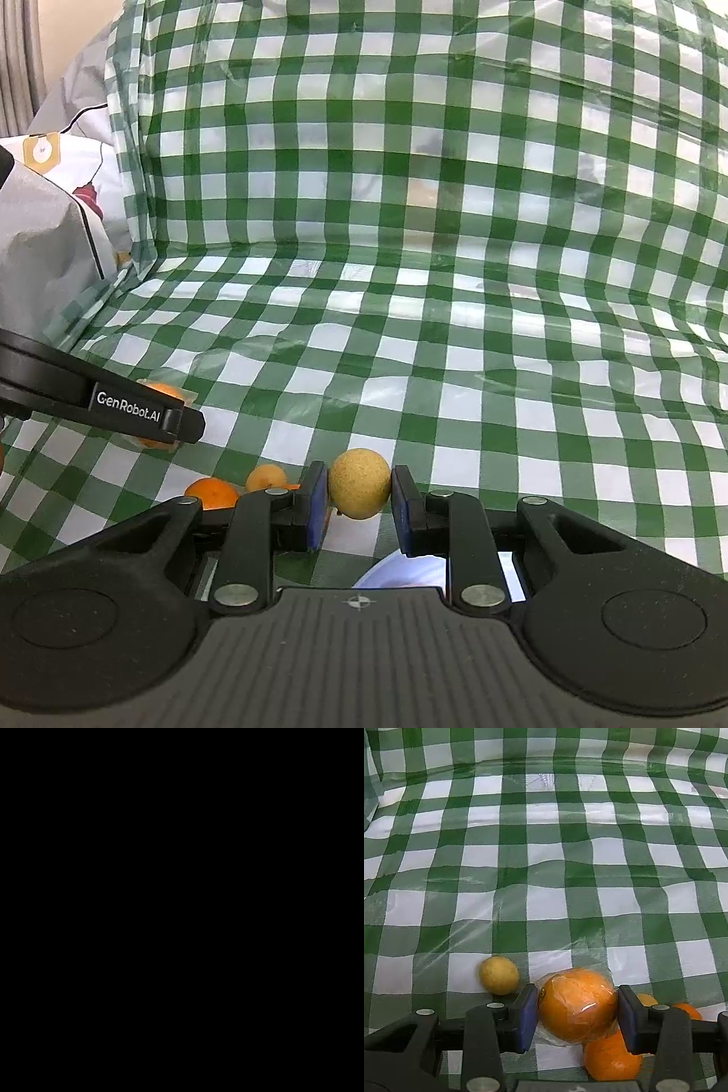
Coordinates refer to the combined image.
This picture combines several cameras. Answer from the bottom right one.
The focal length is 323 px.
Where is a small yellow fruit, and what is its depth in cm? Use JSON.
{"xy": [498, 975], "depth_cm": 20.8}
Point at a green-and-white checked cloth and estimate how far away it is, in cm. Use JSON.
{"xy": [589, 842], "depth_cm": 30.8}
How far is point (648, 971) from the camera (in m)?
0.248
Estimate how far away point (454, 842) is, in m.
0.287
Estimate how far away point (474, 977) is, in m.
0.220
